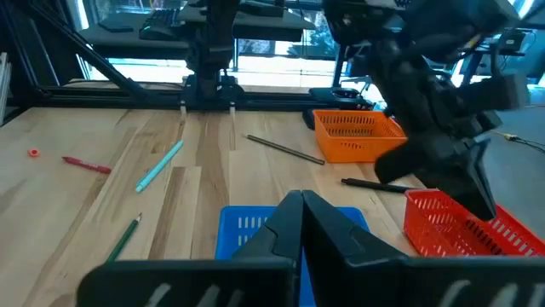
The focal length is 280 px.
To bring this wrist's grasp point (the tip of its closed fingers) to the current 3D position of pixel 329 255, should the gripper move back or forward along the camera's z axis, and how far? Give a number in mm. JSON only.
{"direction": "back", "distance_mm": 41}

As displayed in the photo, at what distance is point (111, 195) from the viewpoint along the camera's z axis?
1.188 ft

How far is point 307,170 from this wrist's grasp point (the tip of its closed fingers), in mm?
345

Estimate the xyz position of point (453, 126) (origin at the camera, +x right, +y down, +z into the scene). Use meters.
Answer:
(0.171, -0.027, 0.265)

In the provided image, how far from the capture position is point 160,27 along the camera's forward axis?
34.86 inches

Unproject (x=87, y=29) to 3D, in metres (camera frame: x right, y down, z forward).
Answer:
(-0.632, -0.415, 0.905)

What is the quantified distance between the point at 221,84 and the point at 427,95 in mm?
473

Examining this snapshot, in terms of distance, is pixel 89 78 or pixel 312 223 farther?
pixel 89 78

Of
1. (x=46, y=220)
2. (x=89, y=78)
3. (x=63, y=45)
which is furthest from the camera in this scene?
(x=89, y=78)

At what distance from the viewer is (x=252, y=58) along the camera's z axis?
3417mm

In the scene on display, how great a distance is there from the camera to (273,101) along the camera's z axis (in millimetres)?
643

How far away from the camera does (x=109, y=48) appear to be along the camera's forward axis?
0.842 meters

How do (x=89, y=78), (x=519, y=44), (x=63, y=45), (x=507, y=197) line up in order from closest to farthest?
(x=63, y=45) < (x=89, y=78) < (x=507, y=197) < (x=519, y=44)

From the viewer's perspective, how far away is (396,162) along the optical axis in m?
0.296

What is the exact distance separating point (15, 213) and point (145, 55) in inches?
26.68

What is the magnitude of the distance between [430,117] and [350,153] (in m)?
0.199

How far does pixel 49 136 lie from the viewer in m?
0.465

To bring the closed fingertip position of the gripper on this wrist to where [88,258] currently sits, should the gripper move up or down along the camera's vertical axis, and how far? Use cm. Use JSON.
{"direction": "down", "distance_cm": 8.9}

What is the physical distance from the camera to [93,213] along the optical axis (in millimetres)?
334

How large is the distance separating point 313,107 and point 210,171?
1.022 ft

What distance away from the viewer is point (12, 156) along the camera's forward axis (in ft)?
1.341

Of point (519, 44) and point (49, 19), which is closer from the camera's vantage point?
point (49, 19)

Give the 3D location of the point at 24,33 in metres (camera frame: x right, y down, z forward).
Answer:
(-0.471, -0.224, 0.508)

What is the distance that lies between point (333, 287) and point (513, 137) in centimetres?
353.8

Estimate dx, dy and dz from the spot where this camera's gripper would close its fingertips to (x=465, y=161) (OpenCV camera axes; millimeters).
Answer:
(171, -12, 155)

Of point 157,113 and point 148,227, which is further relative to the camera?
point 157,113

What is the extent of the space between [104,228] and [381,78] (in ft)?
1.190
